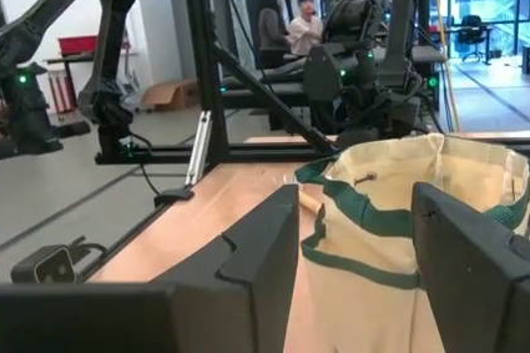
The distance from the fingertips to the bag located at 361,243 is sixteen centimetres.
